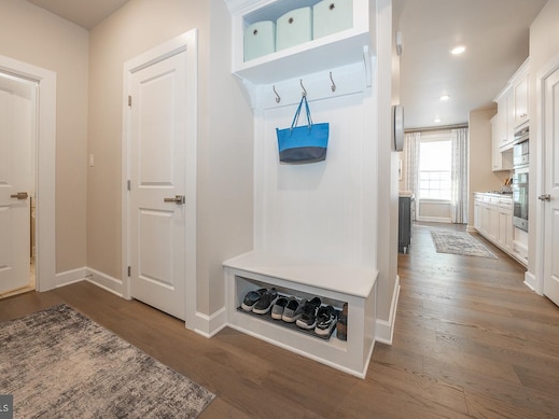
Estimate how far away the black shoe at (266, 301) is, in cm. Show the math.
Opposite edges: (274, 288), (256, 314)
Actual size across the view ≈ 21.9 cm
Apparent size = √((274 − 256)² + (314 − 288)²) = 32 px
Focal length ≈ 240 px
Depth = focal length × actual size ÷ apparent size = 240 × 21.9 ÷ 32 = 164.2 cm
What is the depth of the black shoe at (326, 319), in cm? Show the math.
Opposite edges: (329, 305), (323, 337)
Actual size across the view ≈ 20.6 cm
Apparent size = √((329 − 323)² + (337 − 305)²) = 33 px
Depth = focal length × actual size ÷ apparent size = 240 × 20.6 ÷ 33 = 149.8 cm
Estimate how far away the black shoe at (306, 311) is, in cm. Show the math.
Opposite edges: (313, 297), (304, 329)
Actual size across the view ≈ 21.5 cm
Apparent size = √((313 − 304)² + (329 − 297)²) = 33 px
Depth = focal length × actual size ÷ apparent size = 240 × 21.5 ÷ 33 = 156.4 cm
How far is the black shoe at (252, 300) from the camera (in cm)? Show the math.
Opposite edges: (260, 288), (244, 310)
Actual size across the view ≈ 20.4 cm
Apparent size = √((260 − 244)² + (310 − 288)²) = 27 px
Depth = focal length × actual size ÷ apparent size = 240 × 20.4 ÷ 27 = 181.3 cm
